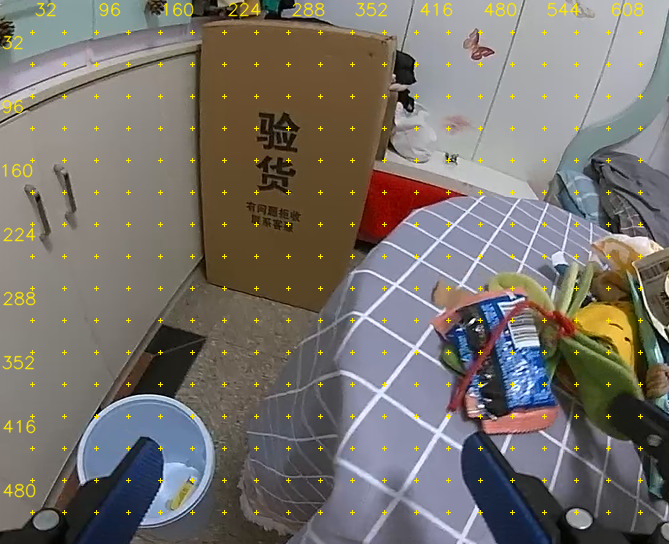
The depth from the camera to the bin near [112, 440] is 577 mm.
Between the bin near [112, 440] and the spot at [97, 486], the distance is 676 mm.
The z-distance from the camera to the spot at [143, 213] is 800 mm.
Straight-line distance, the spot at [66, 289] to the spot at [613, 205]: 1570 mm.
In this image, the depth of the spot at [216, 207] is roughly 1041 mm.
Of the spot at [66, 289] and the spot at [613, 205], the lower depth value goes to the spot at [66, 289].
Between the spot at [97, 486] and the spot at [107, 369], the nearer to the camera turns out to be the spot at [97, 486].
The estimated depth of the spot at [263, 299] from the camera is 1204 mm.
